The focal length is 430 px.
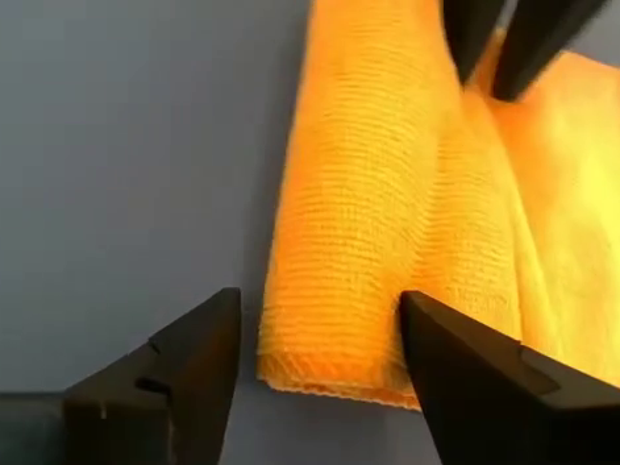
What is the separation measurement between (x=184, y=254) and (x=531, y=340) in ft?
0.332

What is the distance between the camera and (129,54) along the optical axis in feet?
0.475

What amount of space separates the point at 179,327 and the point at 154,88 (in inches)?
3.83

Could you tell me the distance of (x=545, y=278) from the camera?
5.36 inches

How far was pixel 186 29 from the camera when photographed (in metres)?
0.159

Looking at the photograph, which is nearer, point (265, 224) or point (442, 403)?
point (442, 403)

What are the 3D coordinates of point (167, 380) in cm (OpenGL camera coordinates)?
(-2.0, -2.1, -5.9)

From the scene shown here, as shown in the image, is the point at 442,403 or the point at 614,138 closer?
the point at 442,403

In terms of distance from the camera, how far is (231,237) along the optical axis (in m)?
0.128

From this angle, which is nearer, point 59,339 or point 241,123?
point 59,339

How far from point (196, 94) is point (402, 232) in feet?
0.289

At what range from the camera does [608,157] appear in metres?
0.162

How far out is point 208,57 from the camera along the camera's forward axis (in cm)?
15.7

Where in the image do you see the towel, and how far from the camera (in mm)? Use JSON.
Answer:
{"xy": [381, 235], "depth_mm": 107}

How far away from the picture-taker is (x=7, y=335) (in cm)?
9.3

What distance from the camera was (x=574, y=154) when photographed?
6.14 inches

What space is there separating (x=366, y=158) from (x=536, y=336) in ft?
0.234

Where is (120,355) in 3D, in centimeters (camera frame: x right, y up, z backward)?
(-4.7, -3.0, -10.1)
